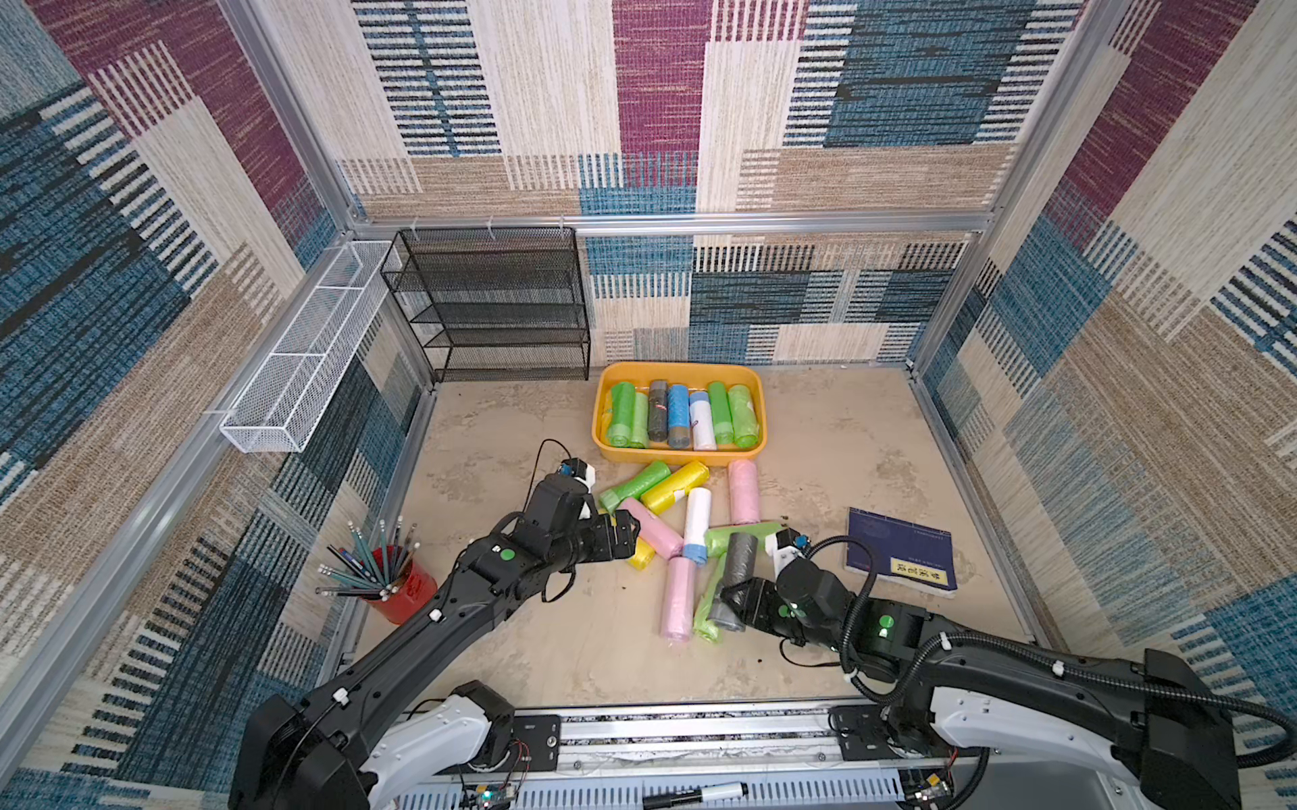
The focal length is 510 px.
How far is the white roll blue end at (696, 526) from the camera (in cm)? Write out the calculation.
Endpoints: (694, 565), (699, 486)
Physical size ≈ 14.9 cm
Apparent size = sqrt((699 - 694)^2 + (565 - 486)^2) = 79 px
Distance from the camera = focal length * physical size / apparent size = 510 * 14.9 / 79 = 96.2 cm
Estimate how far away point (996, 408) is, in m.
0.998
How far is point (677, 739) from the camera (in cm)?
76.7
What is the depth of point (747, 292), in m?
1.116
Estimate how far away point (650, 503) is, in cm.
96.9
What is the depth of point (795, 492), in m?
1.028
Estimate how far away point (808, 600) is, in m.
0.592
